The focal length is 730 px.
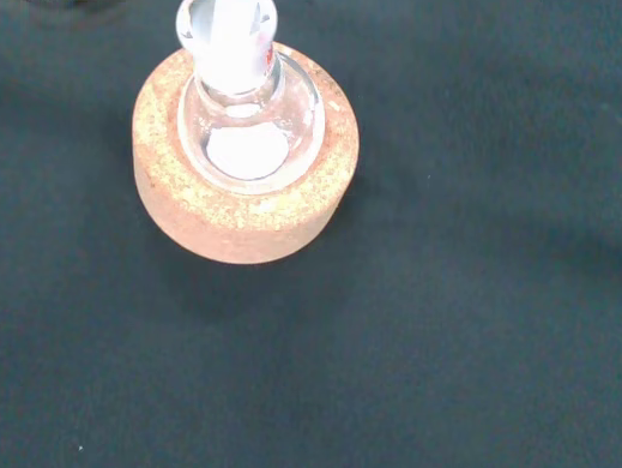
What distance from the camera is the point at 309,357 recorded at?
0.254 meters

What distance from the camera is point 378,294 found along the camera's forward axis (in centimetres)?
26.8

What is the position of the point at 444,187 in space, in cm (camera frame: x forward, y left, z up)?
(29.2, -5.3, 1.8)

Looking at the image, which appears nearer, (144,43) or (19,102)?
(19,102)

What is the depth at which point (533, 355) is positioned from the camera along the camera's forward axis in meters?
0.272

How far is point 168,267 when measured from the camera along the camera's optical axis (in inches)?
10.08

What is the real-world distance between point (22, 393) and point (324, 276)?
108mm

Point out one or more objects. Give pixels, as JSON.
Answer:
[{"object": "cork ring", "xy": [247, 207]}]

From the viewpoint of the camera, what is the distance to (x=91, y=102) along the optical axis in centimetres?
27.5

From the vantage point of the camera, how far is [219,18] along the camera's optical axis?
0.645 ft

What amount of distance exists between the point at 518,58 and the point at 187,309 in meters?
0.186

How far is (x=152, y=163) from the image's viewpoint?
0.782 feet

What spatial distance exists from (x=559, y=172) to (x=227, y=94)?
15.3 cm

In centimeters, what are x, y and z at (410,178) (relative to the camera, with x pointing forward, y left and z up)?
(29.1, -3.9, 2.2)

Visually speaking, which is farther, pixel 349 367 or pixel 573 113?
pixel 573 113

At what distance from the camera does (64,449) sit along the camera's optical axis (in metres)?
0.226

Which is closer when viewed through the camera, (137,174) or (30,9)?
(137,174)

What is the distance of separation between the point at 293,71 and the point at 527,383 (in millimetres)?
138
